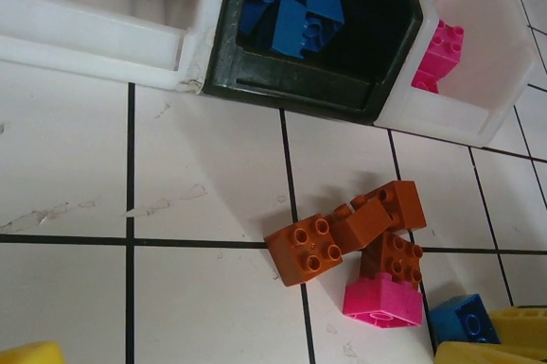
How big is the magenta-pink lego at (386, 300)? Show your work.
Actual size ≈ 4.3 cm
Endpoints: (344, 300), (421, 300)
Apparent size = 421 - 344 = 77 px
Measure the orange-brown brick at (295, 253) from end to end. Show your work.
Actual size ≈ 3.5 cm
Endpoints: (275, 263), (331, 238)
Apparent size = √((331 - 275)² + (263 - 238)²) = 61 px
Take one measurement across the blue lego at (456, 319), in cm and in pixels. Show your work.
Actual size ≈ 3.8 cm
Endpoints: (430, 319), (489, 319)
Apparent size = 489 - 430 = 59 px
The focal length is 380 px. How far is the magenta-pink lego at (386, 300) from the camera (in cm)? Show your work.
Distance from the camera = focal length · actual size / apparent size = 380 · 4.3 / 77 = 21.2 cm
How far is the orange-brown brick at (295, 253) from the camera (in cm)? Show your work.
Distance from the camera = focal length · actual size / apparent size = 380 · 3.5 / 61 = 21.8 cm
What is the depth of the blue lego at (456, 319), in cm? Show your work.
Distance from the camera = focal length · actual size / apparent size = 380 · 3.8 / 59 = 24.5 cm
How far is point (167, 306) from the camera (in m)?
0.186
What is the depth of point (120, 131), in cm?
20.1
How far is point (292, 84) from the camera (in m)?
0.215
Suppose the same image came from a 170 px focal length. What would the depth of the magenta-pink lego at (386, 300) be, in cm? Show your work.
Distance from the camera = focal length · actual size / apparent size = 170 · 4.3 / 77 = 9.5 cm
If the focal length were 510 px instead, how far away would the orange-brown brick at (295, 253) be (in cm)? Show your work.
Distance from the camera = focal length · actual size / apparent size = 510 · 3.5 / 61 = 29.3 cm
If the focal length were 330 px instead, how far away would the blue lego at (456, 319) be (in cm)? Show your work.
Distance from the camera = focal length · actual size / apparent size = 330 · 3.8 / 59 = 21.3 cm
